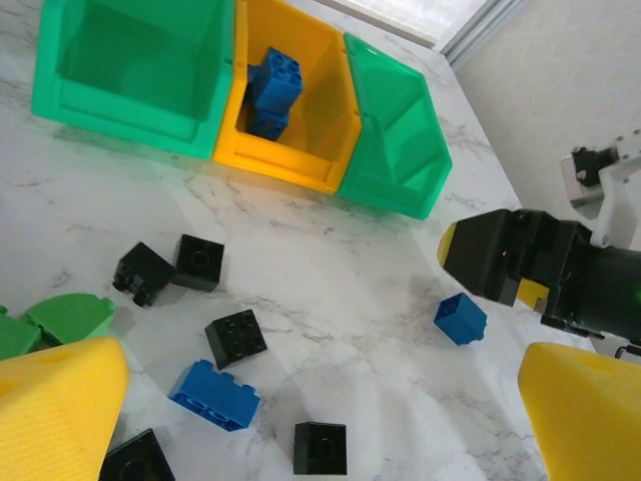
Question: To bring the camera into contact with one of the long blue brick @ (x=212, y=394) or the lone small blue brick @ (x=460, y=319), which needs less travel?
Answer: The long blue brick.

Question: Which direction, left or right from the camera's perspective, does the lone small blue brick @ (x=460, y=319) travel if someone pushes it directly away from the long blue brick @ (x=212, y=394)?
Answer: Right.

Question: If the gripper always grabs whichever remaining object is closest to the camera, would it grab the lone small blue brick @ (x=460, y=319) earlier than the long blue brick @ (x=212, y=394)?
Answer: No.

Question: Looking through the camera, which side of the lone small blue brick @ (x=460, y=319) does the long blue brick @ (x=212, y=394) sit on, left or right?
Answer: Left.

